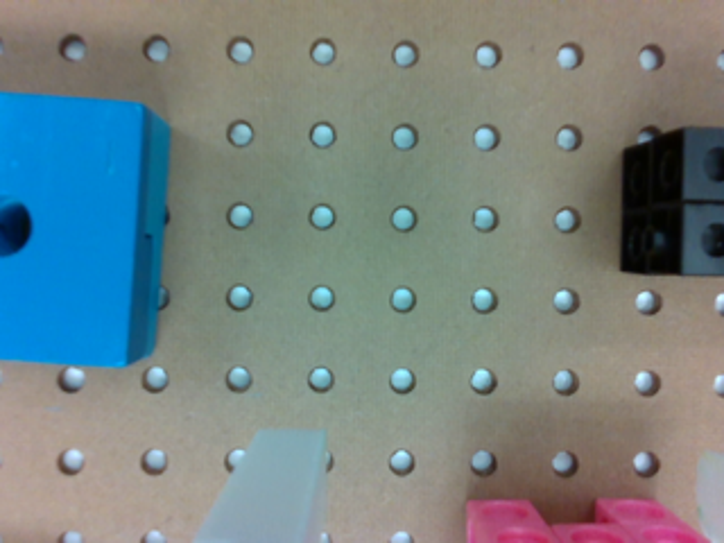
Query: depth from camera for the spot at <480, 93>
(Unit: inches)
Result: 8.5 in, roughly.
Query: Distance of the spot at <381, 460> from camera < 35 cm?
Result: yes
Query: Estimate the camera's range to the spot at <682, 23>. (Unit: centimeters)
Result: Somewhere near 21.7 cm.
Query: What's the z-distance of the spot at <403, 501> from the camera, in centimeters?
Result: 21.6 cm.
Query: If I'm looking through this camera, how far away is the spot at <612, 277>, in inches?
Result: The spot at <612, 277> sits about 8.5 in away.
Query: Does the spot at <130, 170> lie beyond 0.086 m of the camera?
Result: yes
